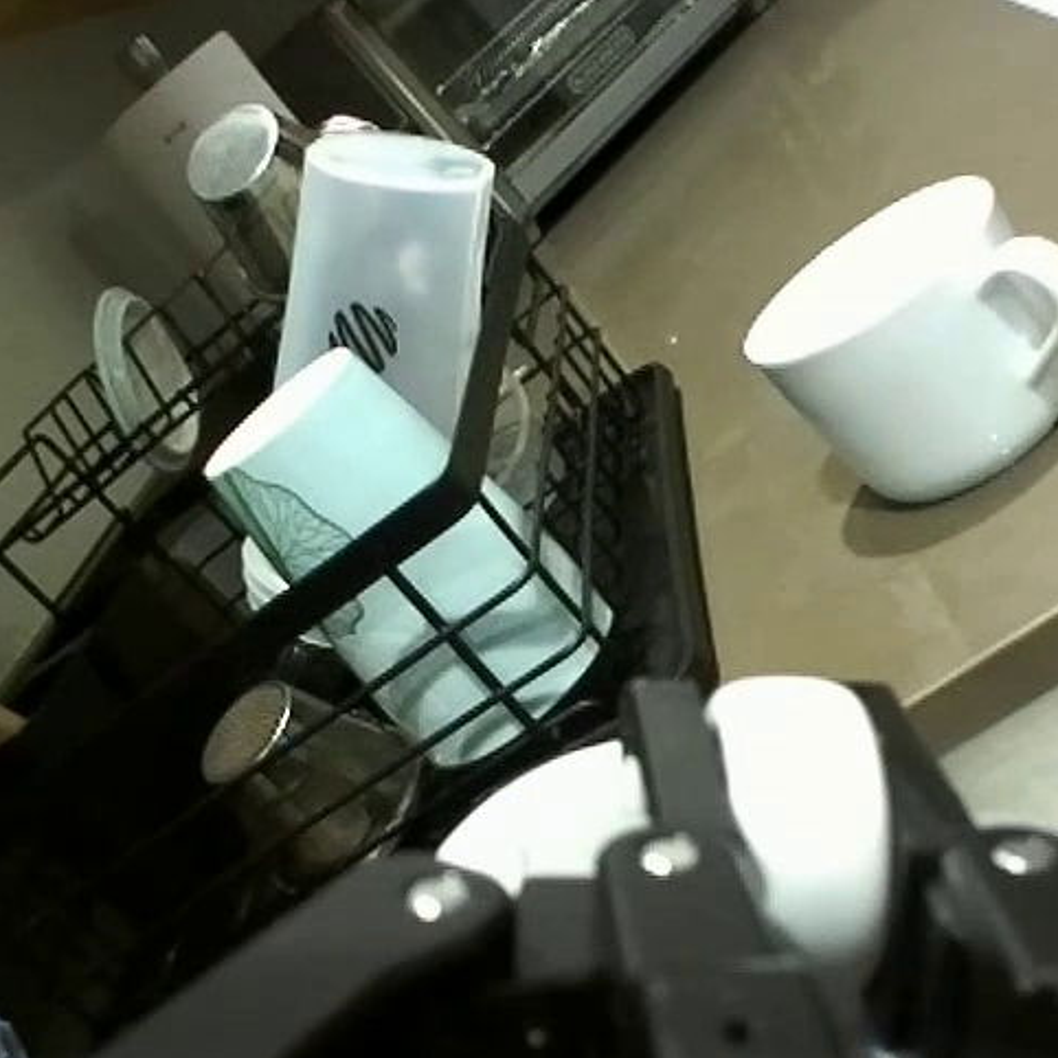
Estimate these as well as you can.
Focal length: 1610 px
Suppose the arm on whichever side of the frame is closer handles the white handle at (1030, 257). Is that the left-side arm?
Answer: no
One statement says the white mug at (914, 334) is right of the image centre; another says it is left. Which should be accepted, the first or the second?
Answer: the first
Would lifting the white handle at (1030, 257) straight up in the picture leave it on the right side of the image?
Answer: yes
